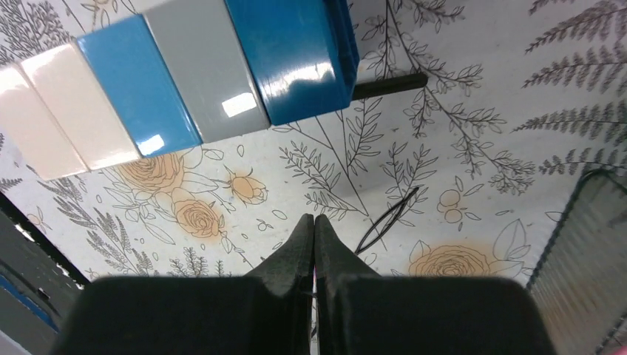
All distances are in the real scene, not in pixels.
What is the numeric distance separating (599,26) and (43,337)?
1.341 ft

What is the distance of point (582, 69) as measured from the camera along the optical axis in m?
0.115

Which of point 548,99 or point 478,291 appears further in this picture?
point 548,99

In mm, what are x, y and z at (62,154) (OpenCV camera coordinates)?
(-73, -7, 90)

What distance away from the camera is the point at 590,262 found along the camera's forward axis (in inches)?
4.92

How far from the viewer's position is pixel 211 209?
17.5 centimetres

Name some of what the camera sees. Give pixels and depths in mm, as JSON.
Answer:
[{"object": "slim black stick", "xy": [388, 85], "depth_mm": 124}]

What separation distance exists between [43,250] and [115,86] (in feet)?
0.678

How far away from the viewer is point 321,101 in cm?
7.1

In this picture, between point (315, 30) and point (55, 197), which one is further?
point (55, 197)

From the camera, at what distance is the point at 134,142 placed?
84mm

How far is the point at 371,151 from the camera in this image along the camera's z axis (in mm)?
144

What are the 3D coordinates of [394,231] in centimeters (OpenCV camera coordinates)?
(4.0, 2.6, 16.3)

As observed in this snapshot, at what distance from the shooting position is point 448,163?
14.1cm

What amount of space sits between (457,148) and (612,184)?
2.25 inches

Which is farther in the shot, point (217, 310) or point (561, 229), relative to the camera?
point (561, 229)

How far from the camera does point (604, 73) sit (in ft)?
0.376

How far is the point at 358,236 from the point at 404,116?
0.068 metres
